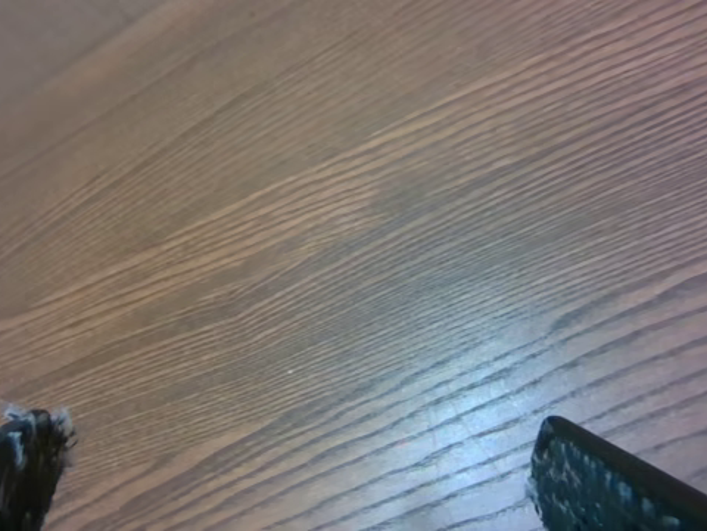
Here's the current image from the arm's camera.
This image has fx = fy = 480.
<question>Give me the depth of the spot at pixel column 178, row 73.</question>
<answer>Roughly 18.4 in.</answer>
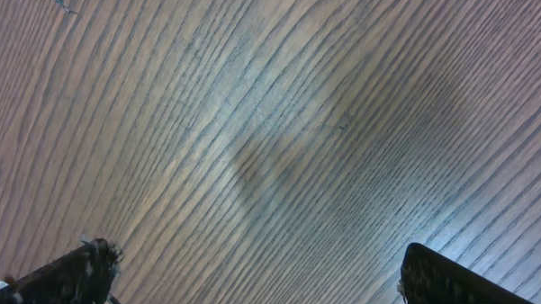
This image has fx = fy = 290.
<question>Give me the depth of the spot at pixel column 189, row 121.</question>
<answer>Roughly 7.9 in.</answer>
